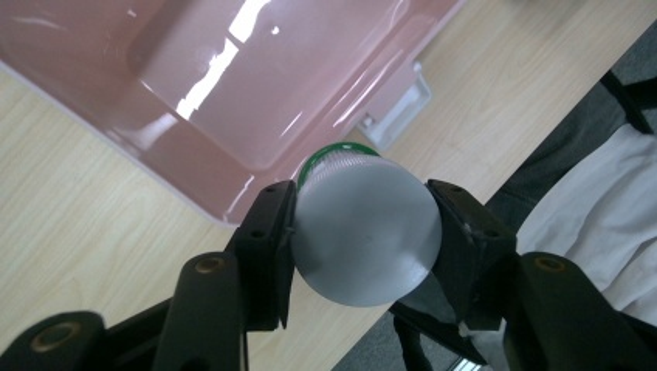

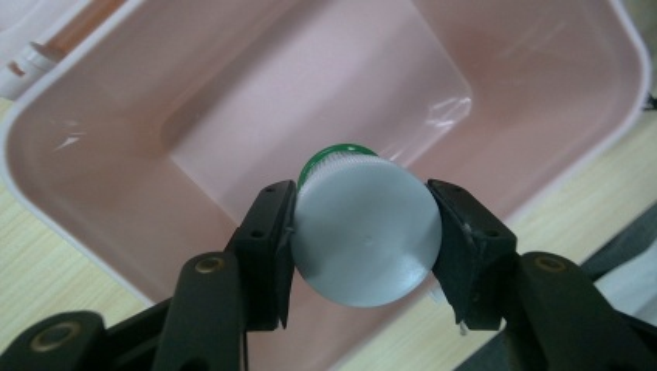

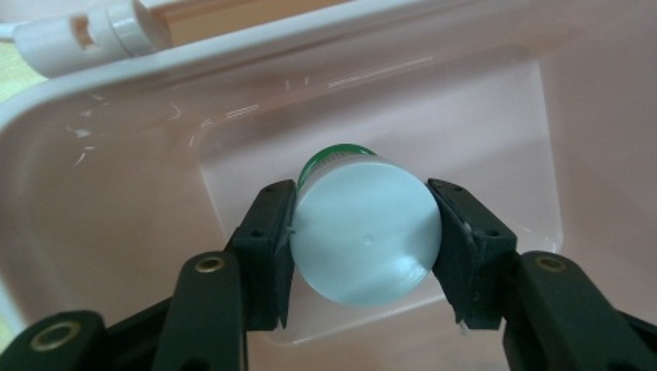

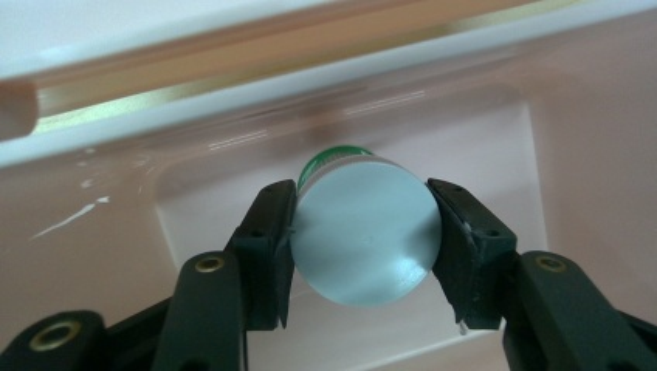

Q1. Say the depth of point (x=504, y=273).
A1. 2.9 inches

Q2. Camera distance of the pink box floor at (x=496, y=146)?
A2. 7.2 inches

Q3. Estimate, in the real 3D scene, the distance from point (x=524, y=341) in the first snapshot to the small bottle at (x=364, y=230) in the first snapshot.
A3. 1.6 inches

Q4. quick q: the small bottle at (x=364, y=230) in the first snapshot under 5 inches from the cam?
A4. Yes

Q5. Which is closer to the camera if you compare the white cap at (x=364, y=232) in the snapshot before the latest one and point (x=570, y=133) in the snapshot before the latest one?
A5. The white cap at (x=364, y=232) in the snapshot before the latest one

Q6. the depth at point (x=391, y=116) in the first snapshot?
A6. 7.5 inches

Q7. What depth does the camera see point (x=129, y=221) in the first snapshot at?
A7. 11.3 inches

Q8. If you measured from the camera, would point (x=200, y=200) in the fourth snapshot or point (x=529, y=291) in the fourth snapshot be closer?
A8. Point (x=529, y=291) in the fourth snapshot

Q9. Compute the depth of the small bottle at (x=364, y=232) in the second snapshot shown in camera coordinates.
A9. 3.5 inches

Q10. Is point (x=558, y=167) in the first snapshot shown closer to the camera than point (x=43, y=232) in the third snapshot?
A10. No

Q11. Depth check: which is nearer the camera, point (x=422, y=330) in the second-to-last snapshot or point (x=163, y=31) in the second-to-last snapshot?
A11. Point (x=163, y=31) in the second-to-last snapshot

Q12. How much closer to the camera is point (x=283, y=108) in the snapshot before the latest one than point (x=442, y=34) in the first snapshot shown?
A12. 4.3 inches

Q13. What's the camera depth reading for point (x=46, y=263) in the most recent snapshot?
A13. 6.7 inches

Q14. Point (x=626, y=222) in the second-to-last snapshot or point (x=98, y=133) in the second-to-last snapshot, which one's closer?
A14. Point (x=98, y=133) in the second-to-last snapshot

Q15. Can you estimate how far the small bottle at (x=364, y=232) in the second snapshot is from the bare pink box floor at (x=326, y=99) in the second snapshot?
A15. 6.9 inches

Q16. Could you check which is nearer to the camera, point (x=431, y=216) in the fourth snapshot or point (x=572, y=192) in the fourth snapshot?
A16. Point (x=431, y=216) in the fourth snapshot

